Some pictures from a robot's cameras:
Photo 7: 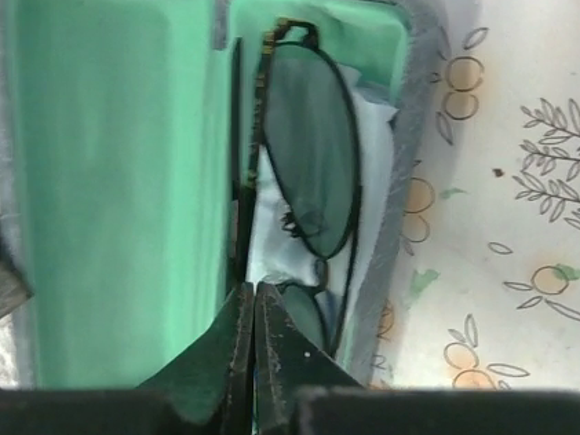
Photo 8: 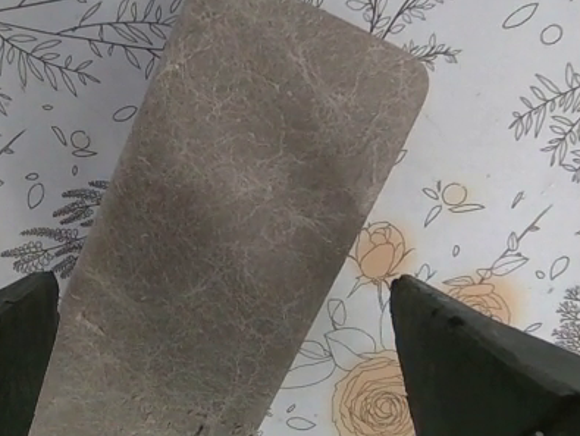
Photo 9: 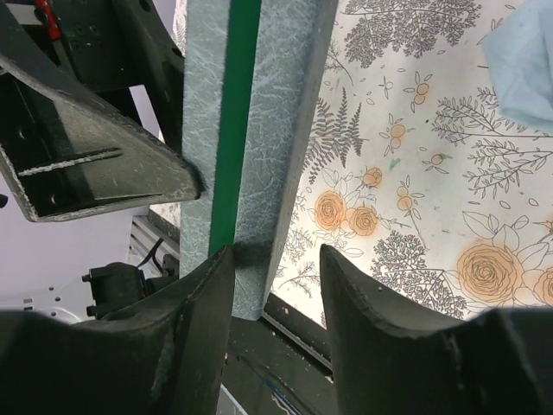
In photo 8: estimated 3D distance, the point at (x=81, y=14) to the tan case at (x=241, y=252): 3.5 inches.
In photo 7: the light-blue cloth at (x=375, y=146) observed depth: 5.7 inches.
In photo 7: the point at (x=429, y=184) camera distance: 6.2 inches.
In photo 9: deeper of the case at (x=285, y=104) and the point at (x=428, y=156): The point at (x=428, y=156).
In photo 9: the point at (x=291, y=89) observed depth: 4.3 inches.
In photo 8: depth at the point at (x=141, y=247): 5.8 inches.
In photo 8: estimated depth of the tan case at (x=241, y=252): 6.0 inches.
